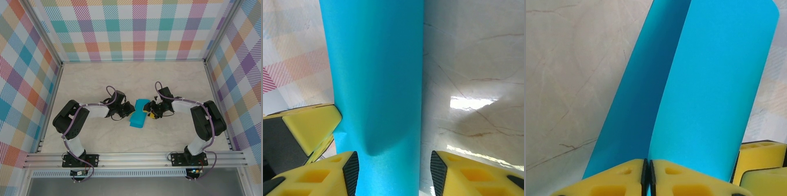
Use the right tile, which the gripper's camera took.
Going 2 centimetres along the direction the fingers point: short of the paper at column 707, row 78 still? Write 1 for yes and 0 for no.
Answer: 1
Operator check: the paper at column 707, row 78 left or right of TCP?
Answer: The paper at column 707, row 78? right.
